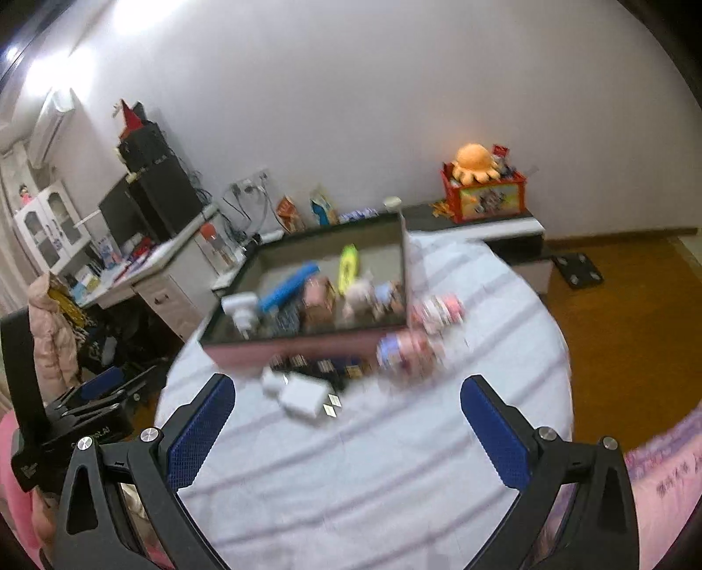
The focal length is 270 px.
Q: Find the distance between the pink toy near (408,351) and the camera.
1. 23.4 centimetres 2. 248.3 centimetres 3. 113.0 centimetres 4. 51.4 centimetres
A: 1
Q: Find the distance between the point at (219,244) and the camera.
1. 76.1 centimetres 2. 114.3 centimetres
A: 2
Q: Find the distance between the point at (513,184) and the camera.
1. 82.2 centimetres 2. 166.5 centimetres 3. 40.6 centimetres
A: 1
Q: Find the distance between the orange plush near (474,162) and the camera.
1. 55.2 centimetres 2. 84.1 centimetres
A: 2
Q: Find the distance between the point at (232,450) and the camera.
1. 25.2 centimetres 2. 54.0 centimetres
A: 1
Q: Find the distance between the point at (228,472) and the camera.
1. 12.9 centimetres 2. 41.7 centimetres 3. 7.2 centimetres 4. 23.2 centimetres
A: 4
